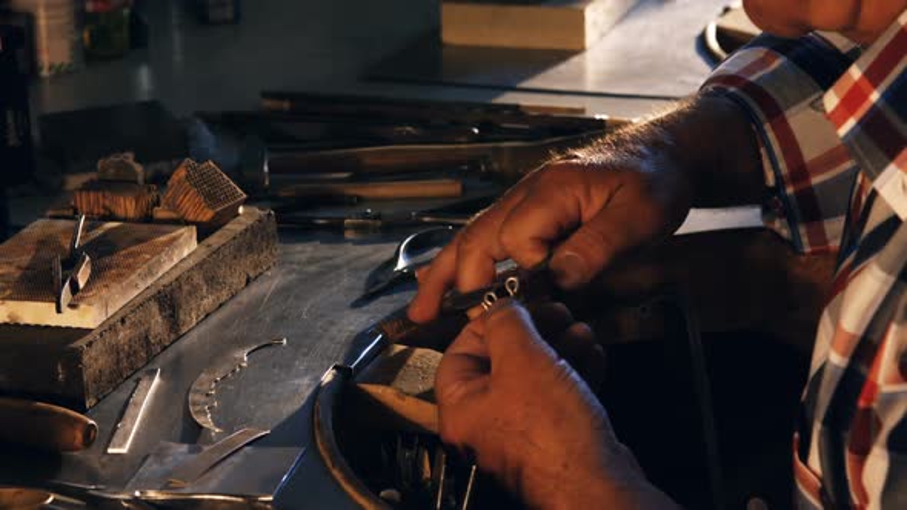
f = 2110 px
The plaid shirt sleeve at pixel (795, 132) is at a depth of 129.8 cm.
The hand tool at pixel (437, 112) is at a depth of 153.3 cm.
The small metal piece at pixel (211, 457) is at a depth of 107.3 cm.
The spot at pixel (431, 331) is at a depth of 123.1 cm.
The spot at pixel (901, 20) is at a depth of 103.9 cm.
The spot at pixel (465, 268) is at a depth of 121.0 cm.
